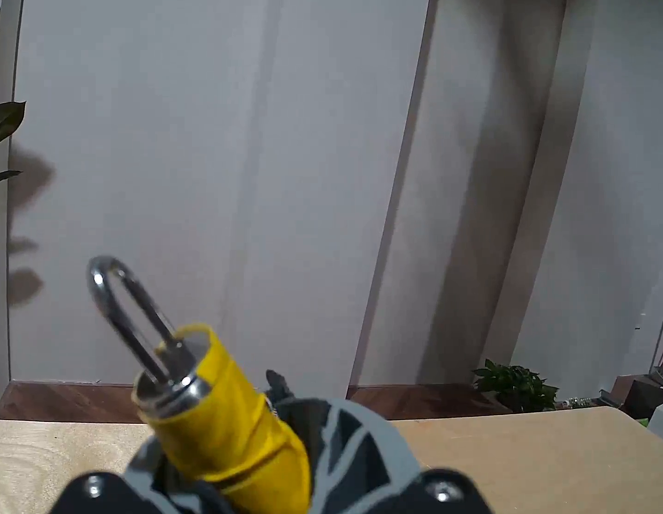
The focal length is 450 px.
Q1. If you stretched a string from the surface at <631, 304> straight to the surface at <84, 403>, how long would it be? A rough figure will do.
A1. ~2.6 metres

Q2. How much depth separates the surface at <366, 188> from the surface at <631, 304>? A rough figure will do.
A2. ~0.7 metres

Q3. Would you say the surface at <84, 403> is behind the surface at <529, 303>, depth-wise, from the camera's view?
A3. no

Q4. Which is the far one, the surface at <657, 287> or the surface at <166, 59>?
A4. the surface at <657, 287>

